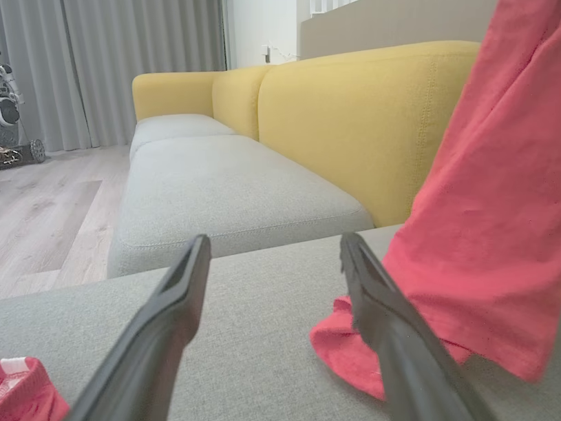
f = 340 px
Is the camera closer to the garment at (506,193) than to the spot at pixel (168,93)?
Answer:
Yes
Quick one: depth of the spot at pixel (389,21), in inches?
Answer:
Roughly 45.7 inches from the viewpoint.
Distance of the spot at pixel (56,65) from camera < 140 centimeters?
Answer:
No
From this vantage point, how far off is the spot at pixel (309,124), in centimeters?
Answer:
Estimated at 111.9 centimeters.
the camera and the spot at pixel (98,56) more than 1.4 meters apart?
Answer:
Yes
